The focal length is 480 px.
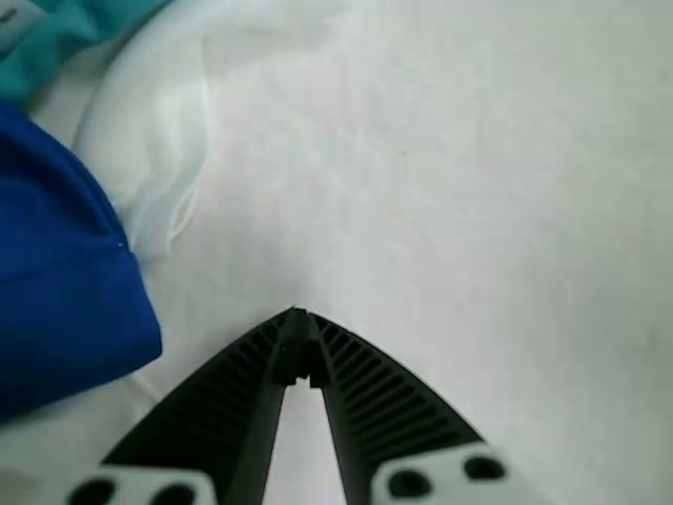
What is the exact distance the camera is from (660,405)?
15.1 centimetres

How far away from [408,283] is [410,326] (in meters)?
0.014

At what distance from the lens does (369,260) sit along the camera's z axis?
0.144 metres

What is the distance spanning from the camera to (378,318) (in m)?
0.147

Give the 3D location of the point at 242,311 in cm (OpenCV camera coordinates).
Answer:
(-2.5, 2.0, 14.6)

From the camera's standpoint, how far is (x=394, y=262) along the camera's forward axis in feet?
0.471

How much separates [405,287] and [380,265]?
10mm

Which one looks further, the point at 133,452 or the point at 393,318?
the point at 393,318

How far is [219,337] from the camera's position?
147 mm

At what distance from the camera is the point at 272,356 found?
10.9cm

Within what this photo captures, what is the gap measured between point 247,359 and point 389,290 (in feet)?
0.178

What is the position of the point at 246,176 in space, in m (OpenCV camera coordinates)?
(-0.023, -0.021, 0.140)

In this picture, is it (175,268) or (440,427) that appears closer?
(440,427)

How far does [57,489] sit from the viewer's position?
0.072 m

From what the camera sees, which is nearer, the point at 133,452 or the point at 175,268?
the point at 133,452

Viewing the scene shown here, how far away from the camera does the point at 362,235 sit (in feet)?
0.468

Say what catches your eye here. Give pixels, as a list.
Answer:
- blue shirt (52, 285)
- teal shirt (62, 32)
- white shirt (157, 138)
